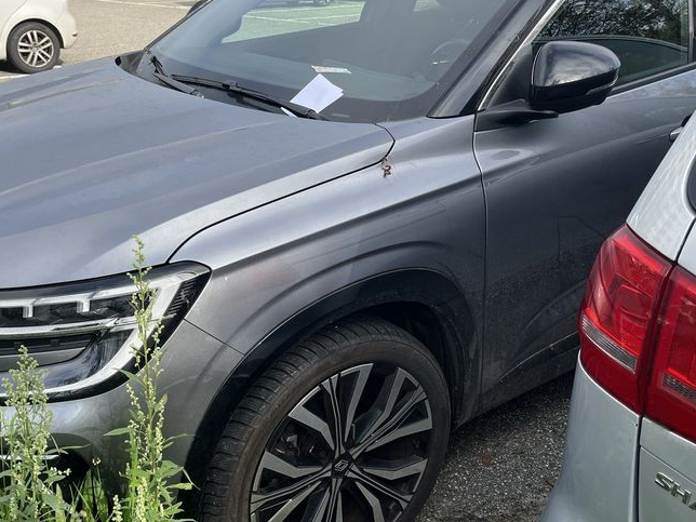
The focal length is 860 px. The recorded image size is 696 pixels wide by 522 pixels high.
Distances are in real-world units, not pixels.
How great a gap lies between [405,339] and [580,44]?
3.36 feet

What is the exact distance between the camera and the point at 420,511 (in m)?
2.74

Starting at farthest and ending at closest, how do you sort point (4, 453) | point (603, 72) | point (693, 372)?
point (603, 72) > point (4, 453) > point (693, 372)

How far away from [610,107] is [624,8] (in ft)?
1.34

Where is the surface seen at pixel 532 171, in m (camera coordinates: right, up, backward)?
(0.55, 0.27, -2.62)

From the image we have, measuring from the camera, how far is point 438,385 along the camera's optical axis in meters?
2.47

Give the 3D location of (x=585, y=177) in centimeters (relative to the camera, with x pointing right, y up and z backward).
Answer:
(75, 26, -279)

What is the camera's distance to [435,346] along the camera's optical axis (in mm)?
2525

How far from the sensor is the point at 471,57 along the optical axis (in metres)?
2.64

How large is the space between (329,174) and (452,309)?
0.55 metres

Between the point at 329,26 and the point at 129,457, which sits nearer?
the point at 129,457

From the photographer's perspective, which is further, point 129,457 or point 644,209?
point 129,457

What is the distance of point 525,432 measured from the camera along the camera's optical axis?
323 cm

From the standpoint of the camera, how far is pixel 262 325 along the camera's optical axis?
202 cm

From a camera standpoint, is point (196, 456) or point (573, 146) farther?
point (573, 146)

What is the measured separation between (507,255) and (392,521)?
33.3 inches

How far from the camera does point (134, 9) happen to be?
2151 centimetres

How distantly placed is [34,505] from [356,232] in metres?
0.99

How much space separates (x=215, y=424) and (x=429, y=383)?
687 mm

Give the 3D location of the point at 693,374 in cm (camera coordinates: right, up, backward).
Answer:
(51, -17, -132)

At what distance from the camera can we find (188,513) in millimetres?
2105

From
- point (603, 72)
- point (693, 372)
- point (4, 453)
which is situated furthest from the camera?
point (603, 72)

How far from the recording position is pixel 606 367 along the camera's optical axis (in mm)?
1506
